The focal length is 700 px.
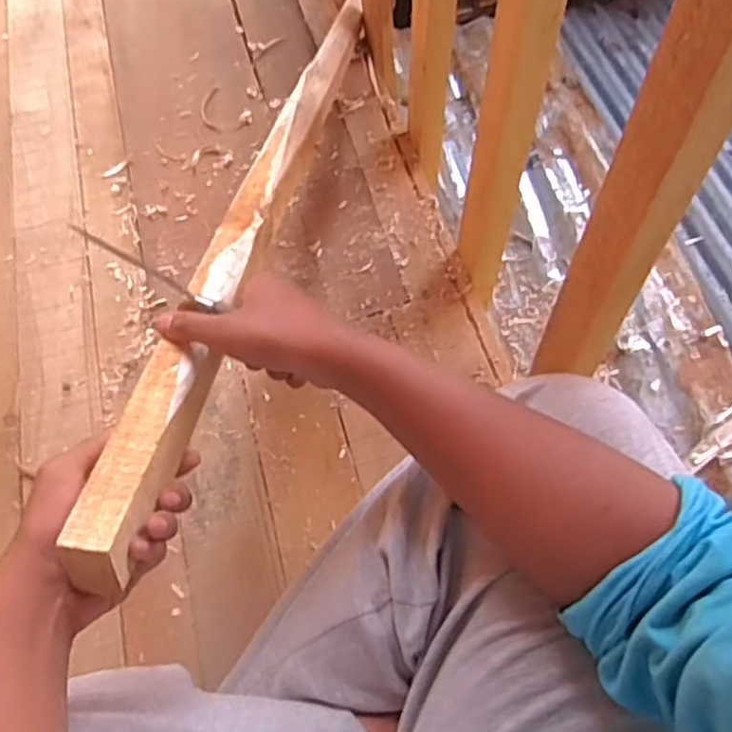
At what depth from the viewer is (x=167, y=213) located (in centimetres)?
85.6

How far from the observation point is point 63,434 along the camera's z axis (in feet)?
2.370

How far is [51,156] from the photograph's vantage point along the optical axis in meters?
0.916

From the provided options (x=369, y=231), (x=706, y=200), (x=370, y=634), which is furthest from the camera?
(x=706, y=200)

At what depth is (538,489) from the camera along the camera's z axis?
42.1cm

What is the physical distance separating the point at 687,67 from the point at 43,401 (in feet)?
2.173

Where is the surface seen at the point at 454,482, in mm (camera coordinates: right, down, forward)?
(56, 73, 447)

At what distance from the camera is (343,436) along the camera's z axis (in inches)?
28.45

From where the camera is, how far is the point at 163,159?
2.956 feet

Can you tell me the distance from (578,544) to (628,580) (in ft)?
0.126

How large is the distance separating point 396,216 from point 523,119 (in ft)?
0.867

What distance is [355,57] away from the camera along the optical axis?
3.236 feet

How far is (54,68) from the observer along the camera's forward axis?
39.37 inches

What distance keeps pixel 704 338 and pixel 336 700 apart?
3.481 feet

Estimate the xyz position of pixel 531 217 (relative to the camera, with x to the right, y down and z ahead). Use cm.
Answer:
(33.1, -29.7, 141.5)

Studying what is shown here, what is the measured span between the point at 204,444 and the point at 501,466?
15.02 inches

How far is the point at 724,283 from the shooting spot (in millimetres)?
1419

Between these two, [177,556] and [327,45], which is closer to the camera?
[177,556]

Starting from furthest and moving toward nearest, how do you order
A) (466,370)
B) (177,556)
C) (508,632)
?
(466,370) > (177,556) > (508,632)

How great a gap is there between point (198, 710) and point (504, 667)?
7.99 inches

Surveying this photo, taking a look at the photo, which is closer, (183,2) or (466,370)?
(466,370)

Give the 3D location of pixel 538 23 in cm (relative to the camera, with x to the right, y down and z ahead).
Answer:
(13.3, -26.5, 54.5)

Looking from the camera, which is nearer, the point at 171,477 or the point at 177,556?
the point at 171,477
